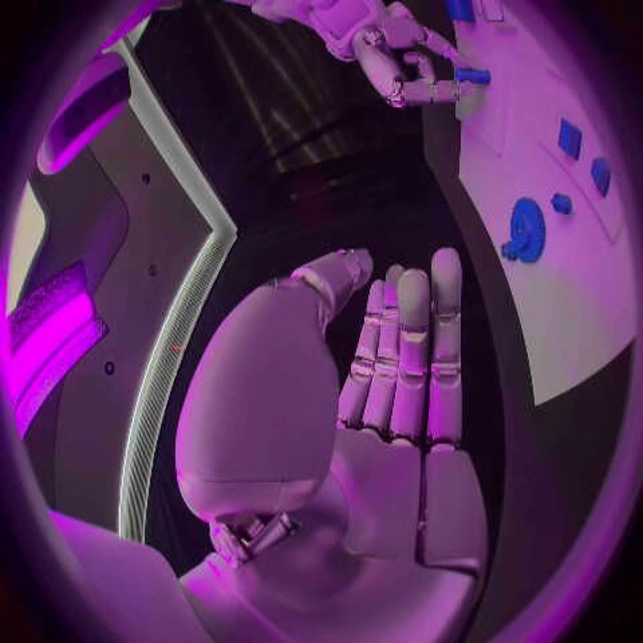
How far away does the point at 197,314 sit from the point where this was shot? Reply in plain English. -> Roughly 117.2cm.
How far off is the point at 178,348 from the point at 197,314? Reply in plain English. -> Straight line: 25.7cm.
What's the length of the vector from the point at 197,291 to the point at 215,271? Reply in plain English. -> Around 20.3cm.
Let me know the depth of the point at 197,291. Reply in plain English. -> Somewhere near 116.5cm.
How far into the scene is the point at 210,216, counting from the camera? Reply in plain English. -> 119.5cm, roughly.
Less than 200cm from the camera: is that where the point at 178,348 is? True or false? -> True
